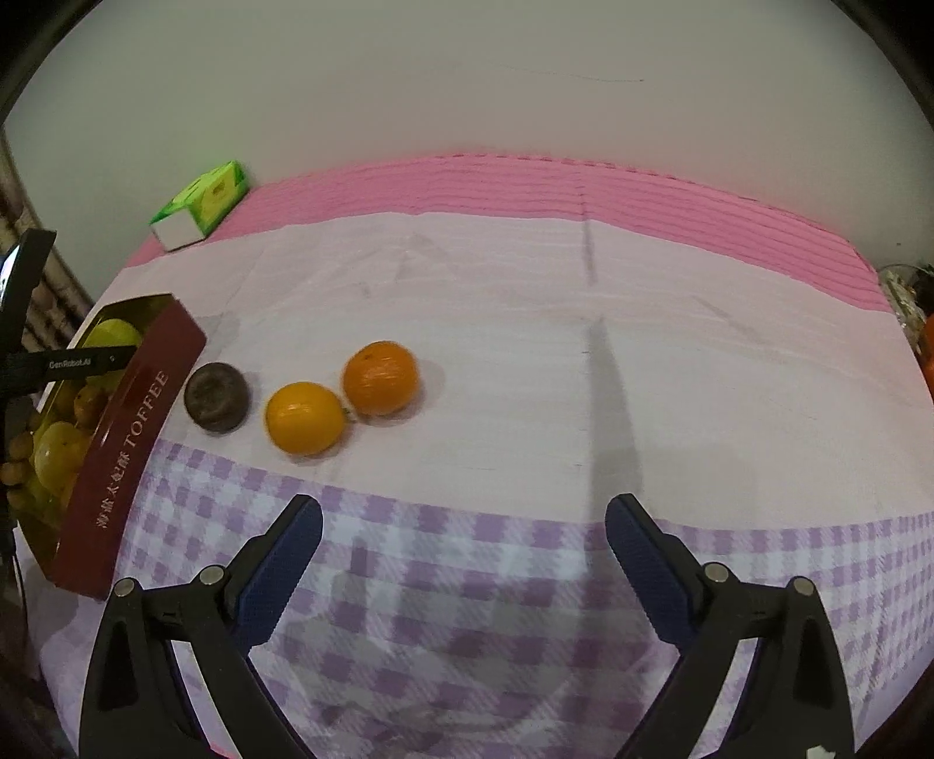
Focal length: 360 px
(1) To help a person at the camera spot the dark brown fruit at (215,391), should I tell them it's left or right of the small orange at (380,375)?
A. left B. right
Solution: A
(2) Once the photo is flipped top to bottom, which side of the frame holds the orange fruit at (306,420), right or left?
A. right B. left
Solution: B
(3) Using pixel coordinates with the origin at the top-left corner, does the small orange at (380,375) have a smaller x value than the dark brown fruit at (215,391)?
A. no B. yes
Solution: A
